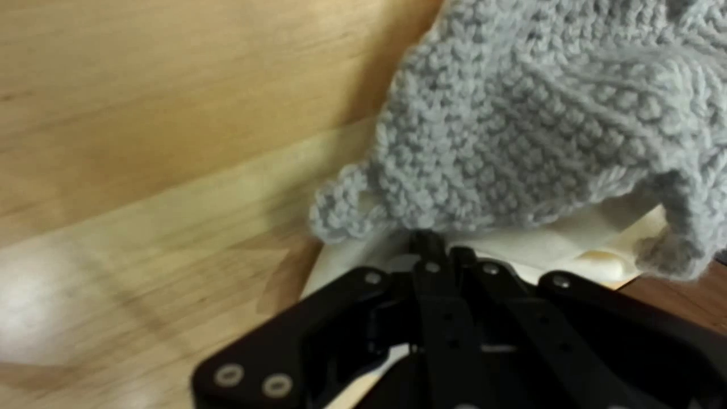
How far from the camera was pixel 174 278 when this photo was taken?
0.132m

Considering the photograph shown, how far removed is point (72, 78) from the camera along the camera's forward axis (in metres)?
0.095

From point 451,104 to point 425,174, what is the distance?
0.077ft

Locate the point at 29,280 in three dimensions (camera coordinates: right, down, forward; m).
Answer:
(-0.090, 0.020, 0.112)

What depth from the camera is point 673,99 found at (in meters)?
0.128

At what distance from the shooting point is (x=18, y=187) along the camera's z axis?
101 mm

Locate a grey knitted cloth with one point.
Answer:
(483, 131)

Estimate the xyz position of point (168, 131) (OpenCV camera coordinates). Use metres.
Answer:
(-0.052, -0.019, 0.110)

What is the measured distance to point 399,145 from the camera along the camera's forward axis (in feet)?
0.434

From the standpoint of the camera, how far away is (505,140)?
140 mm

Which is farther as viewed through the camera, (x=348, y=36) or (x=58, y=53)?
(x=348, y=36)

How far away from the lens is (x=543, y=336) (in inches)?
3.54

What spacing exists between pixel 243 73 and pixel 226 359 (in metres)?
0.072

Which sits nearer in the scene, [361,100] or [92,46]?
[92,46]

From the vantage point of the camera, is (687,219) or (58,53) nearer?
(58,53)

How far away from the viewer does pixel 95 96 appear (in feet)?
0.323

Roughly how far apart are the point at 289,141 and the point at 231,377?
0.070 meters
